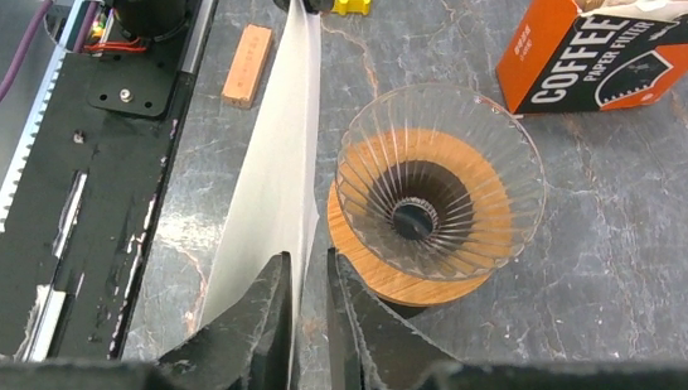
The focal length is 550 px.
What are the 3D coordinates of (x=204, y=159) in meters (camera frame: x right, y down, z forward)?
(-0.118, -0.030, 0.454)

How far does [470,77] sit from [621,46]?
5.10 inches

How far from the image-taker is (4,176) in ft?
1.43

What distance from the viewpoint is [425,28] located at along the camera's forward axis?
1.677 ft

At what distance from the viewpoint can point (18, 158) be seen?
44.1cm

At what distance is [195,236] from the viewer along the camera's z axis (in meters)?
0.43

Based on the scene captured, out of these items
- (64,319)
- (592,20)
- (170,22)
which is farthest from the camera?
(170,22)

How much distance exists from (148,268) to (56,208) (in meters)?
0.09

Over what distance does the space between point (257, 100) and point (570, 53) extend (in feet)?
0.82

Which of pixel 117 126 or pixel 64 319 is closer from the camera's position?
pixel 64 319

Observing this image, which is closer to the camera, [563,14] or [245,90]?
[563,14]

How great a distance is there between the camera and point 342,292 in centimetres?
11.2

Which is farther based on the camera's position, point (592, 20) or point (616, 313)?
point (616, 313)

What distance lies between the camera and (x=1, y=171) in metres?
0.44

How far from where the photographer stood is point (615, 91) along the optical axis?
1.512 ft

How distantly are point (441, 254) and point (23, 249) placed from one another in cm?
33.0

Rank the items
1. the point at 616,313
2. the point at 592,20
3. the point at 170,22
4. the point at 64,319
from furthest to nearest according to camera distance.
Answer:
the point at 170,22 → the point at 616,313 → the point at 64,319 → the point at 592,20

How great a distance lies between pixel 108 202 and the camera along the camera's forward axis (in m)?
0.43

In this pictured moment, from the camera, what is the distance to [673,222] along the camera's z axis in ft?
1.52

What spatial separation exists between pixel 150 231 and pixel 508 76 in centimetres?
32.5

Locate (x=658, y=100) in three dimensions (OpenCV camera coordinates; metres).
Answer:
(0.280, -0.084, 0.501)

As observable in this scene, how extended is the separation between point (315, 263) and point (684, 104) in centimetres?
36.1

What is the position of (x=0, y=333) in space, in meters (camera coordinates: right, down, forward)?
(-0.260, 0.105, 0.393)
